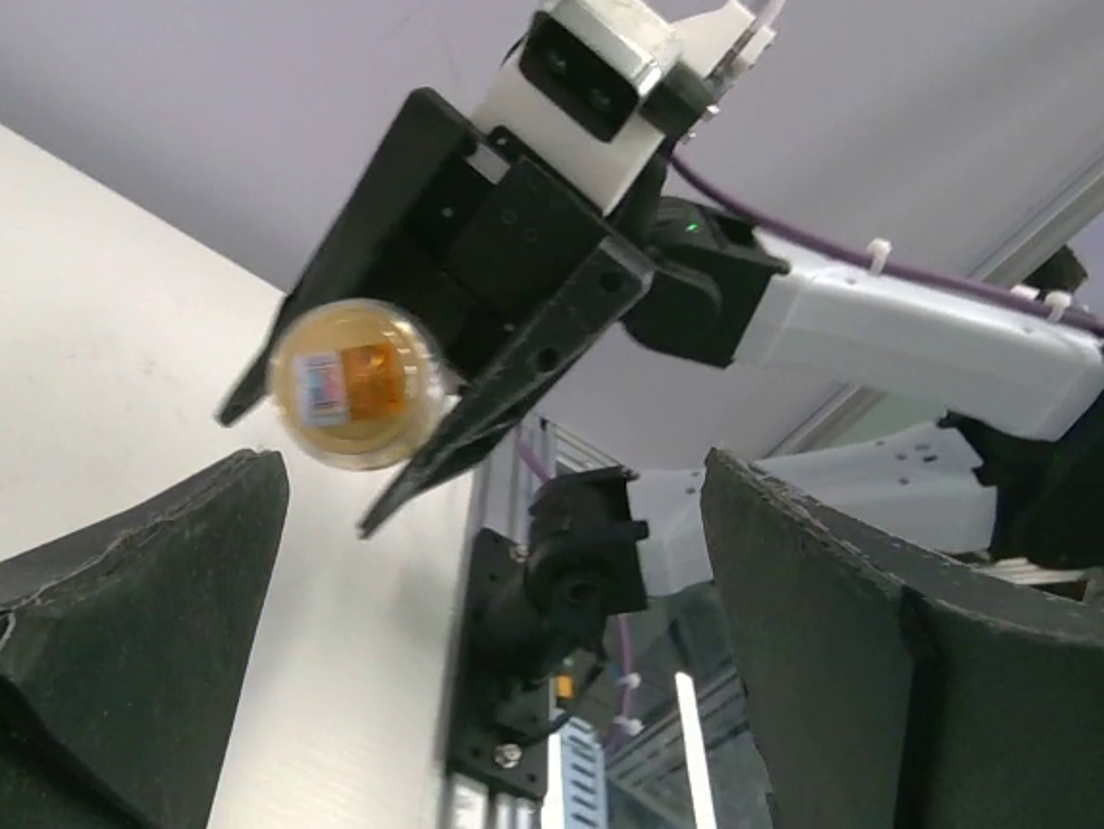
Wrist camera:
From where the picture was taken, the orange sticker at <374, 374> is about nineteen centimetres away.
